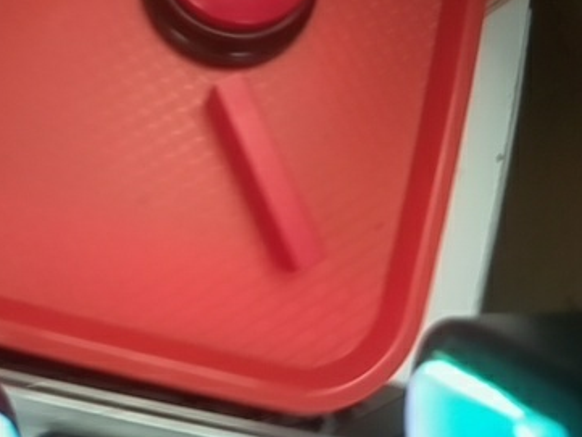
1. Find the distance between the spot at pixel 71,421 and the camera. Give it in cm. Round it. Say it as you would aloud.
twenty-four centimetres
2. Find the distance between the spot at pixel 174,297 and the camera. Give it in cm. Round it. Say it as you would aloud.
twenty-seven centimetres
3. Find the distance between the spot at pixel 273,358 and the camera. Give it in cm. Round it. Say it as you would aloud.
twenty-eight centimetres
